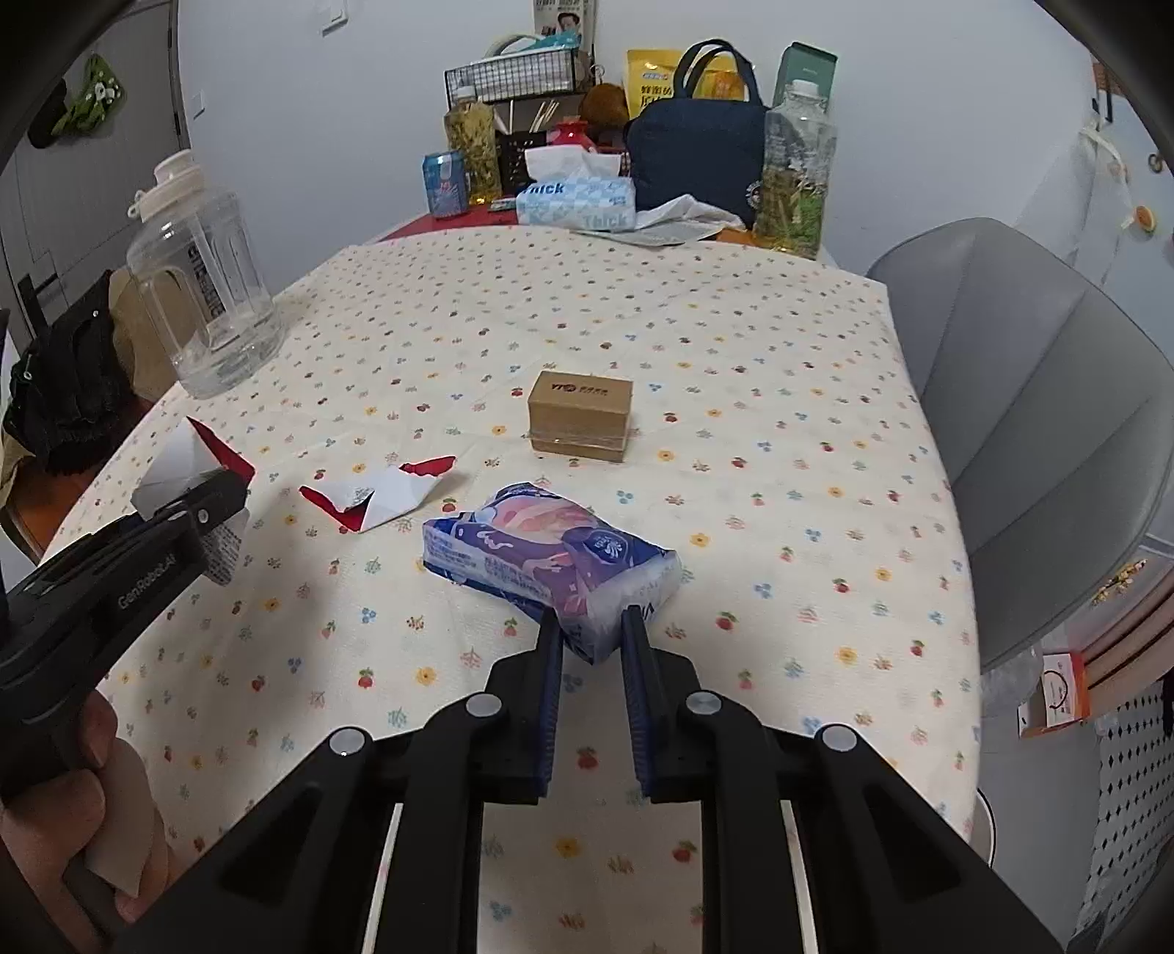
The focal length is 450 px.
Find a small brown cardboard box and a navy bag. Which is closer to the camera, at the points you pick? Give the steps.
Small brown cardboard box: pixel (580, 423), depth ≈ 20.3 cm
Navy bag: pixel (698, 155), depth ≈ 43.8 cm
Comparison: 20.3 < 43.8
Closer to the camera: small brown cardboard box
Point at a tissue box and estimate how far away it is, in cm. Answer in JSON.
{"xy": [577, 199], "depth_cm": 43.1}
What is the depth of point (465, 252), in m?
0.437
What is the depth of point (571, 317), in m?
0.316
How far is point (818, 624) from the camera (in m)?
0.159
